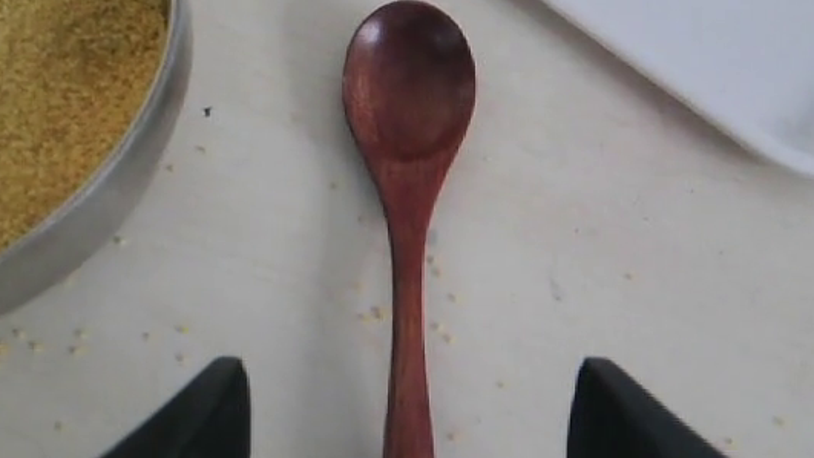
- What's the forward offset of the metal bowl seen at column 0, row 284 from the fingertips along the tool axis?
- 3.2 cm
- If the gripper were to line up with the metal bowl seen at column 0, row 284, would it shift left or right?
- left
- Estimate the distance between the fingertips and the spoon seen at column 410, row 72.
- 12.6 cm
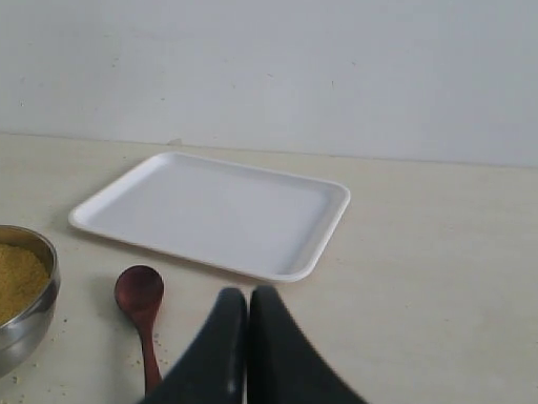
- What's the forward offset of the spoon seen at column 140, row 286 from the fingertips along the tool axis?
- 27.3 cm
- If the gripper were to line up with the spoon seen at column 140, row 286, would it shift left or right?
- left
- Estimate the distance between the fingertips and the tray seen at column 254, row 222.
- 41.4 cm
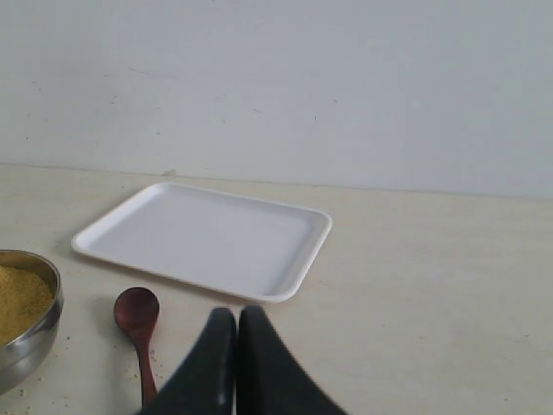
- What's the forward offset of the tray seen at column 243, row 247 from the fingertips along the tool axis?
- 38.6 cm
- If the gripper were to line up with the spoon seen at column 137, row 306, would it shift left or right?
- left
